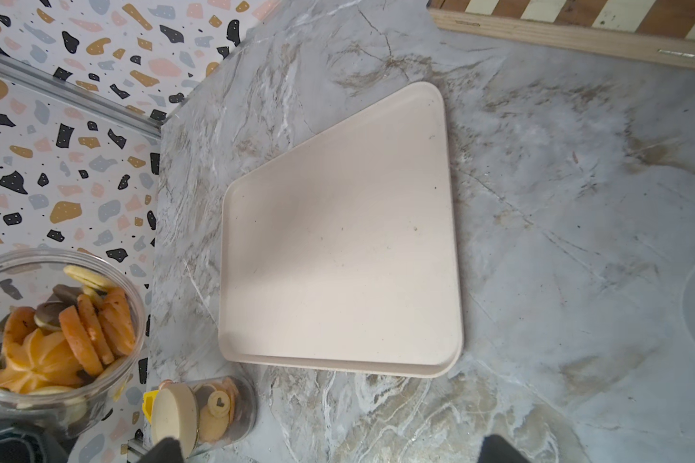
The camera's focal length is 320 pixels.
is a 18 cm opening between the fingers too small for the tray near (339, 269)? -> Yes
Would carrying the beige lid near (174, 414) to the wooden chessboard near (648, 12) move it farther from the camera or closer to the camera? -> Closer
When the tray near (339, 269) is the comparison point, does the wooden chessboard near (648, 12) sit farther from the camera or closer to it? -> Closer
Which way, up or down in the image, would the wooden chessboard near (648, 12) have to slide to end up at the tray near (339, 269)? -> Down
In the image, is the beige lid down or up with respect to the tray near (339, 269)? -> Down
